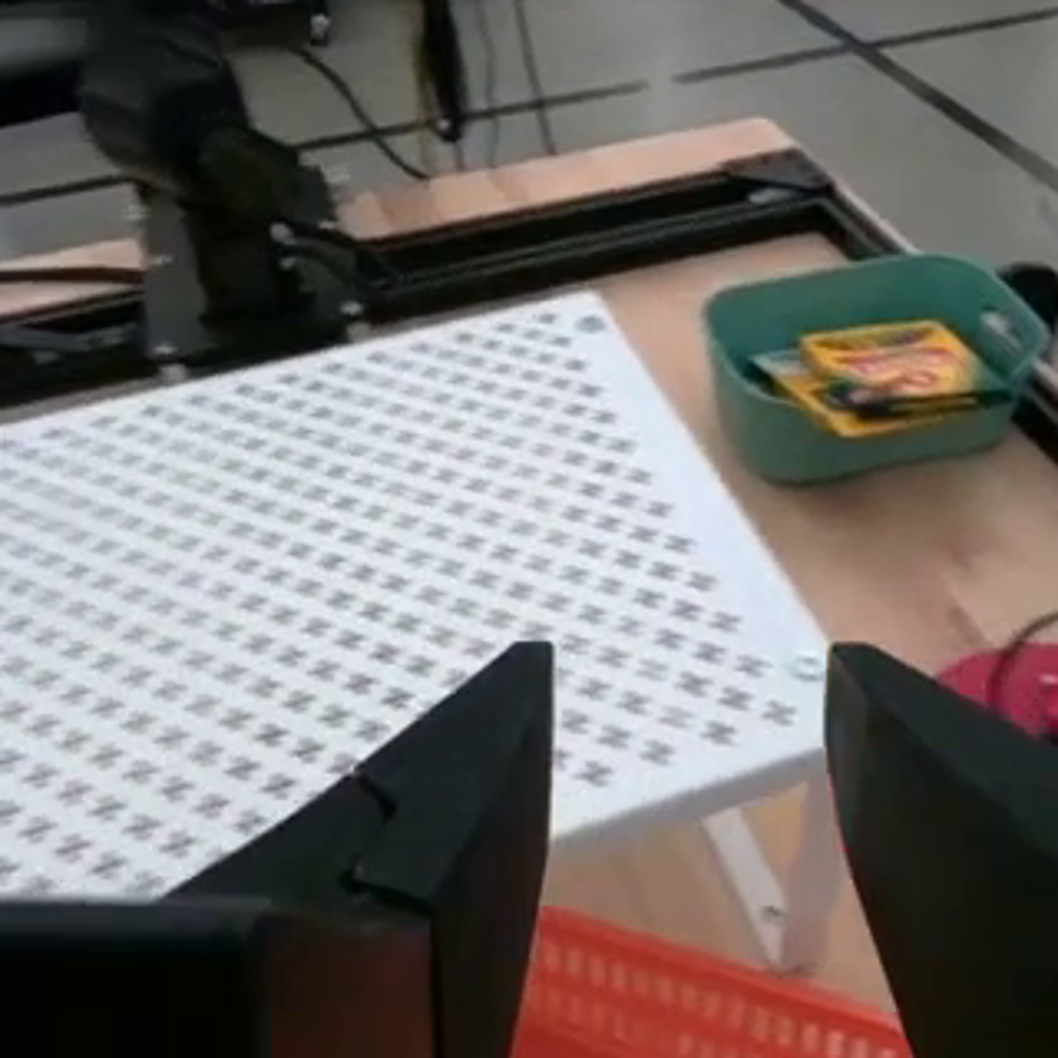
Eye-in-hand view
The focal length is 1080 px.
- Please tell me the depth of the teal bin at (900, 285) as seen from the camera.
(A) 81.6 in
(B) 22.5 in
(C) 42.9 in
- (B)
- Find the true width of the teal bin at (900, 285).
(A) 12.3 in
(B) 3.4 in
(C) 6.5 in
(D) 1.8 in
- (C)
